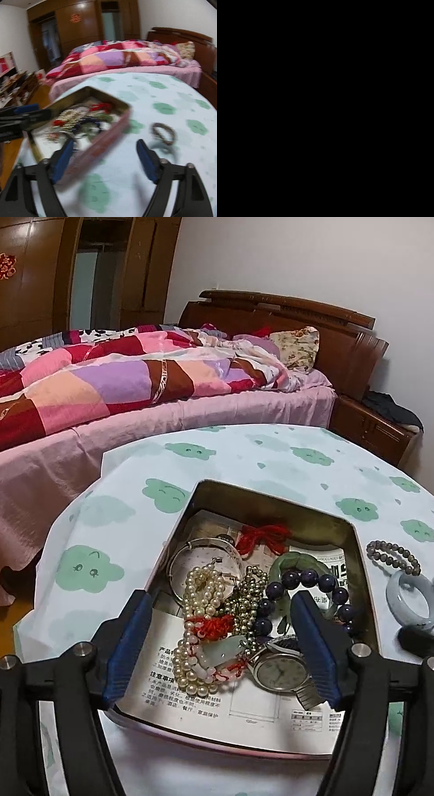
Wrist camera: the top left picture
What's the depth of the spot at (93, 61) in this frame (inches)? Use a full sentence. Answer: The estimated depth of the spot at (93, 61) from the camera is 32.9 inches.
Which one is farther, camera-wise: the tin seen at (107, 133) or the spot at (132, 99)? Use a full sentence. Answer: Seen from the camera, of the tin seen at (107, 133) and the spot at (132, 99) the further one is the spot at (132, 99).
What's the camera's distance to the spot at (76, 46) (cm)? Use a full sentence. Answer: In this image, the depth of the spot at (76, 46) is roughly 266.4 centimeters.
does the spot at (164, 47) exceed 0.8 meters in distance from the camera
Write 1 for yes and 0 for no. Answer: 1
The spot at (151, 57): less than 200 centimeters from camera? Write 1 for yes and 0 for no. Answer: 1
